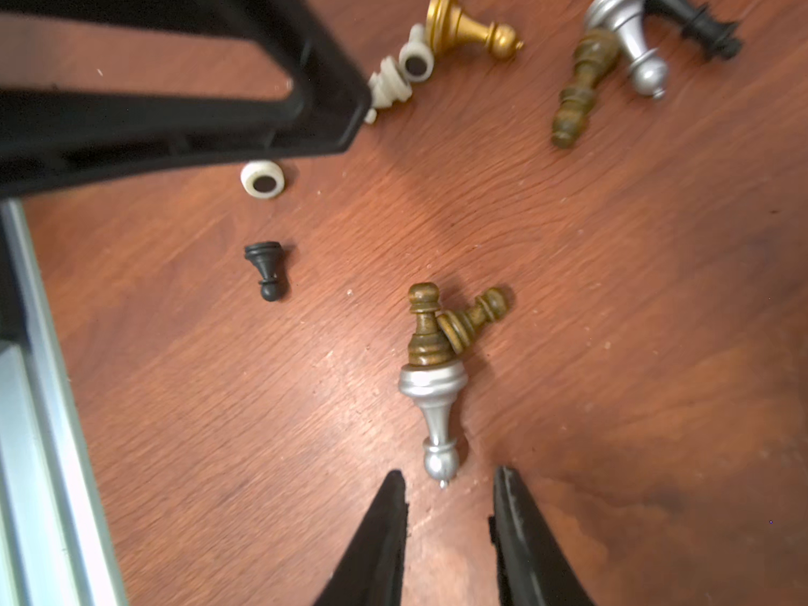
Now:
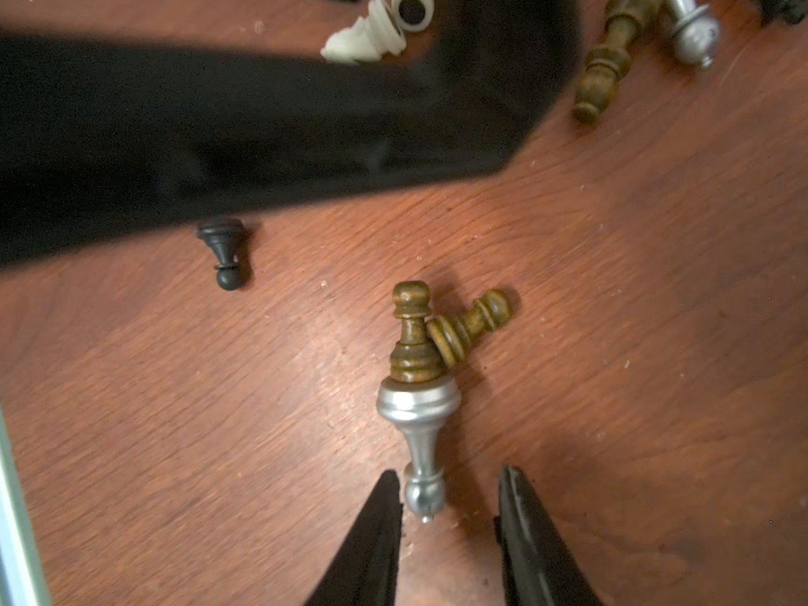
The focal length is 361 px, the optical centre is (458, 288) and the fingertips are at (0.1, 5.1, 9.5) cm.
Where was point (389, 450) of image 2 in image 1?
[409, 430]
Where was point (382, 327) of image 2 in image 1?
[399, 326]
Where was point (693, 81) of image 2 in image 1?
[651, 109]
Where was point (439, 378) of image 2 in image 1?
[449, 361]
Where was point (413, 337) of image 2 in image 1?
[426, 328]
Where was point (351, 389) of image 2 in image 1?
[375, 380]
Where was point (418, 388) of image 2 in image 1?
[432, 368]
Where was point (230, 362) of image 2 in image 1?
[272, 362]
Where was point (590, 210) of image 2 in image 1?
[571, 218]
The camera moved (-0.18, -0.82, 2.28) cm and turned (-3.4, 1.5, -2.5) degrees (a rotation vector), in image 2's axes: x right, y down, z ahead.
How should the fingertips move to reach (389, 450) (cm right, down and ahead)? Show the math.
Match in image 1: (409, 430)
Lens distortion: small
Corrected for the turn = (409, 430) rotated by (3.4, -1.5, 2.5) degrees = (395, 404)
Disparity in y = 404 - 450 = -46 px
Pixels from centre = 404 - 288 = 116 px
Depth = (focal length · move down - pixels from centre · move ahead) / disparity = (361 · (-0.82) - 116 · 2.28) / (-46) = (-296.02 - 264.48) / (-46) = -560.5 / (-46) = 12.2 cm
Right of the camera ≈ -2.3 cm
Down from the camera ≈ 5.1 cm
Offset = (right, down, depth) - fingertips = (-2.3, 5.1, 12.2) - (0.1, 5.1, 9.5) = (-2.4, 0.0, 2.7) cm
Between the fingers? no
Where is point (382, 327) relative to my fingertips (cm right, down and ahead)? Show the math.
Match in image 1: (399, 326)
Lens distortion: small
Corrected for the turn = (399, 326) rotated by (3.4, -1.5, 2.5) degrees = (388, 302)
Disparity in y = 302 - 327 = -25 px
Pixels from centre = 302 - 288 = 14 px
Depth = (focal length · move down - pixels from centre · move ahead) / disparity = (361 · (-0.82) - 14 · 2.28) / (-25) = (-296.02 - 31.92) / (-25) = -327.94 / (-25) = 13.1 cm
Right of the camera = (x - centre x) · depth / focal length = (382 - 458) · 13.1 / 361 = -2.8 cm
Down from the camera = (y - centre y) · depth / focal length = (327 - 288) · 13.1 / 361 = 1.4 cm
Offset = (right, down, depth) - fingertips = (-2.8, 1.4, 13.1) - (0.1, 5.1, 9.5) = (-2.9, -3.7, 3.6) cm
Between the fingers? no
